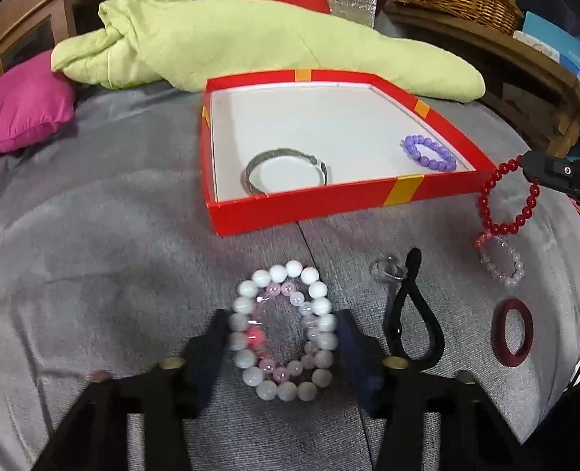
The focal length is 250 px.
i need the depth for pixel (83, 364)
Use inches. The depth is 3.7 in.
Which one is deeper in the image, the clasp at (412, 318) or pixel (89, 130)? Pixel (89, 130) is more distant.
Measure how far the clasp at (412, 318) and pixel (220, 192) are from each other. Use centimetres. 15.4 cm
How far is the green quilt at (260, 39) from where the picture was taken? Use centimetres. It's 29.6 cm away.
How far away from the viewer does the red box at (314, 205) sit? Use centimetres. Its depth is about 15.8 cm.
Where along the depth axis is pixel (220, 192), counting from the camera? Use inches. I'd say 7.1 in.
